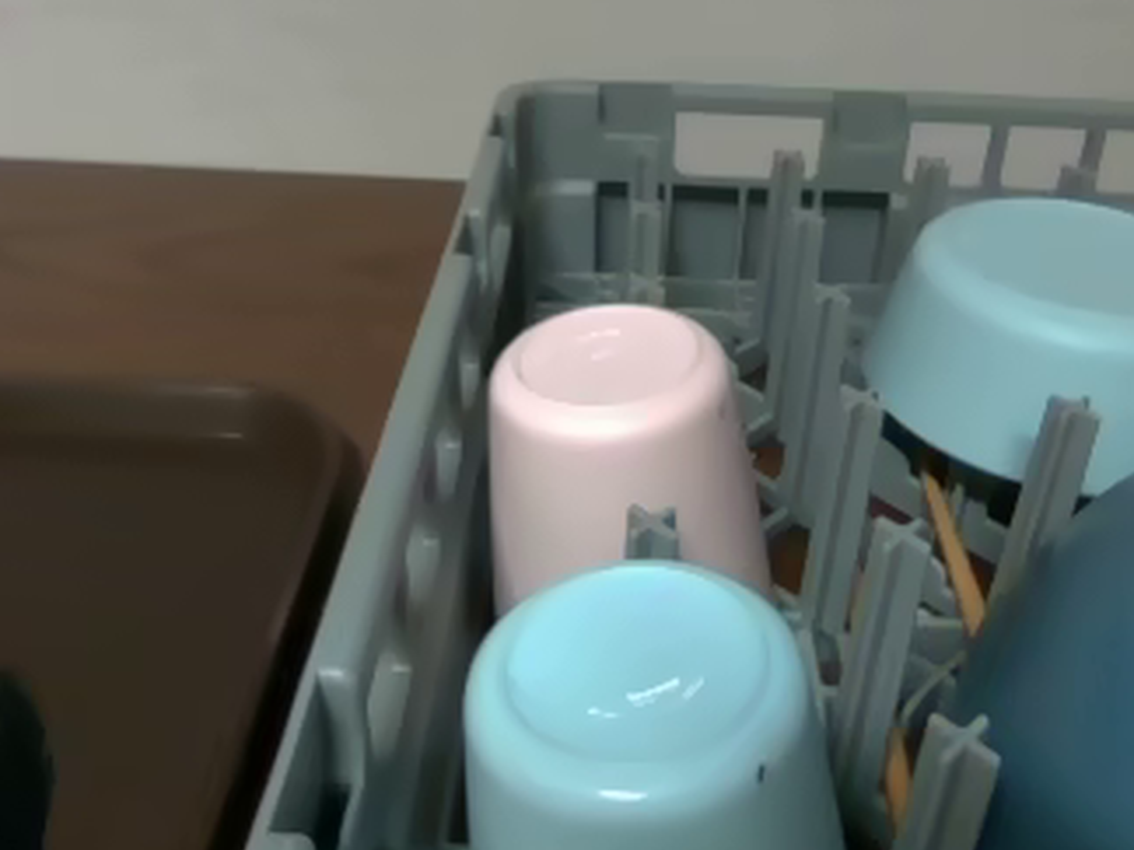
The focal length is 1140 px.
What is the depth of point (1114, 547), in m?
0.211
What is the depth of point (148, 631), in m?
0.331
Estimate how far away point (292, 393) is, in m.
0.417
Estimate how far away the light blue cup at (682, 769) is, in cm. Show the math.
Physical size ≈ 5.7 cm
Edge pixels: (467, 769), (827, 769)
Size in pixels = 827 - 467 = 360 px
Distance from the camera = focal length * physical size / size in pixels = 1140 * 5.7 / 360 = 18.1 cm
